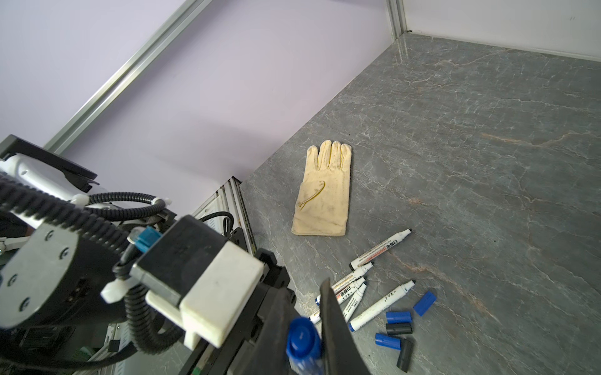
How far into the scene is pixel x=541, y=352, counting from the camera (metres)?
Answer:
0.236 metres
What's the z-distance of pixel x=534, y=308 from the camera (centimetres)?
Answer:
25.4 centimetres
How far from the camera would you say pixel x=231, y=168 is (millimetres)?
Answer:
721 millimetres
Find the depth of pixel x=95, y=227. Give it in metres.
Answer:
0.104 metres
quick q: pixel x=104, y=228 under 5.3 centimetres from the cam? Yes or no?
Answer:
No
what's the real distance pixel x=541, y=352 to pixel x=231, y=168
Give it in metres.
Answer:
0.741 metres
